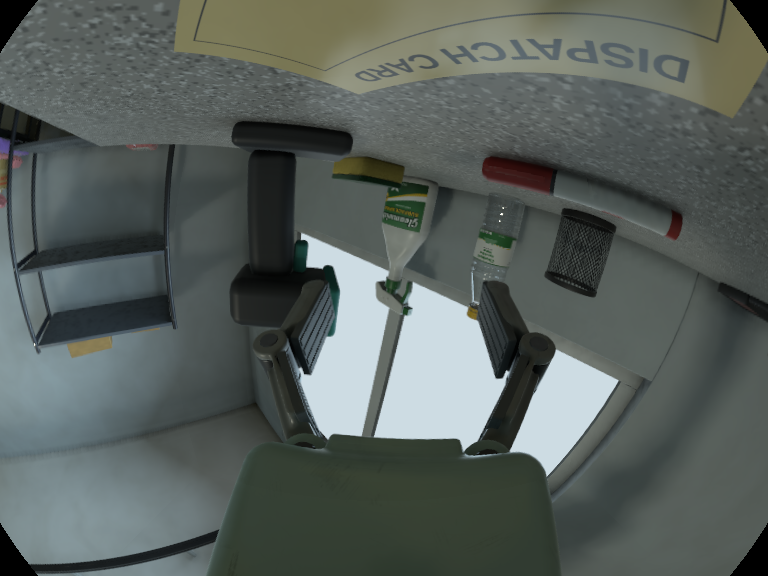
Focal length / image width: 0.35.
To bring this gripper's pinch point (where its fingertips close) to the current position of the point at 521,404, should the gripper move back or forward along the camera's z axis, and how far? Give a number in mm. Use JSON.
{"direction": "back", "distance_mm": 59}

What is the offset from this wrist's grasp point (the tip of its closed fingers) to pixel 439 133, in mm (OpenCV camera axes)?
(22, -100, 2)

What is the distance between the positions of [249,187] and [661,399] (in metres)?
0.677

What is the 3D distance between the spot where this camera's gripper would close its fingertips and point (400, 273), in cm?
41.3

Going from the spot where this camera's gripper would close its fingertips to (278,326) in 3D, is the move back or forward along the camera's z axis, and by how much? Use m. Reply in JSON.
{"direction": "forward", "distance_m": 0.078}

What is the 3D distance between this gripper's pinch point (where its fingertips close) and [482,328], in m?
0.041

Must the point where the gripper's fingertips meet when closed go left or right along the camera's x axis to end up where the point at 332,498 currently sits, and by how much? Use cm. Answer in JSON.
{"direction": "left", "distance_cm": 2.0}

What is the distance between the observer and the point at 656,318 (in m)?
0.291

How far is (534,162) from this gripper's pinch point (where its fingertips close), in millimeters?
121

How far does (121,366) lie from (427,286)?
1741 mm

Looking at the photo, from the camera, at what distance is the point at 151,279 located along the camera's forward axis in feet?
3.492

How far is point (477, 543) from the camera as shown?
0.031m

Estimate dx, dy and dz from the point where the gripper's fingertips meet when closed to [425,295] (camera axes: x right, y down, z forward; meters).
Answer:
(0.101, 0.010, 0.589)

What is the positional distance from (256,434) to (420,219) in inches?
73.62

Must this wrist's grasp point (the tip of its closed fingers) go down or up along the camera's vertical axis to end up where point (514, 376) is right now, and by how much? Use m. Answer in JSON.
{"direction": "down", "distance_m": 0.020}

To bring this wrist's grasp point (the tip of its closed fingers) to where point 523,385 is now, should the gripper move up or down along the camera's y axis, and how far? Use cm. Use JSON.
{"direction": "down", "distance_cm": 2.2}

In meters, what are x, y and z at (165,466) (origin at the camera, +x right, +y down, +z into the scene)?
(-1.385, 1.131, 1.050)

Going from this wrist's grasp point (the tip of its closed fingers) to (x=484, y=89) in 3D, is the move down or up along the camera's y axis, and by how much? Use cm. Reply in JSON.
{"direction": "up", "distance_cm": 7.4}

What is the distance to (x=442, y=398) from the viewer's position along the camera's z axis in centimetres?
72.2

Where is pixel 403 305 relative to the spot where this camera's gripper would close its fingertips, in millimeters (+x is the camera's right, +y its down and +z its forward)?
(28, 25, 405)
